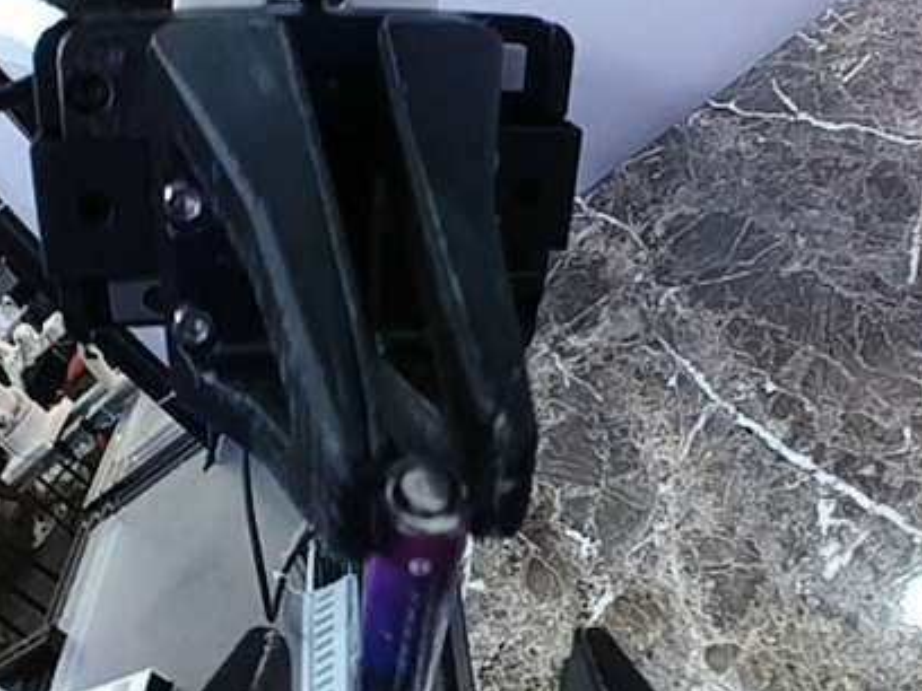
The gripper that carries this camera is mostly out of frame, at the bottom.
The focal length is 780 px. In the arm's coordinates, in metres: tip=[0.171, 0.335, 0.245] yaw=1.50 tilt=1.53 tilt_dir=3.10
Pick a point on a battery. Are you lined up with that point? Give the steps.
Battery: at (414, 574)
Where the gripper would land, going straight down: below the picture
Gap right in the picture ≈ 0.018 m
Gap up in the picture ≈ -0.009 m, after correcting for the viewing angle (in raw pixels, the point is above the landing spot)
Picture right, in the arm's axes = (cos(yaw), sin(yaw)) = (cos(1.50), sin(1.50)) = (0.071, 0.997)
Picture up, in the arm's axes = (-sin(yaw), cos(yaw)) = (-0.997, 0.071)
Move = gap right × picture right + gap up × picture up = 0.018 × (0.071, 0.997) + (-0.009) × (-0.997, 0.071) = (0.010, 0.017) m
New position = tip + move = (0.171, 0.335) + (0.010, 0.017) = (0.181, 0.352) m
Length of the move = √(0.010² + 0.017²) = 0.01972 m
Lined up (within 0.02 m)? 0.01972 < 0.02, so yes
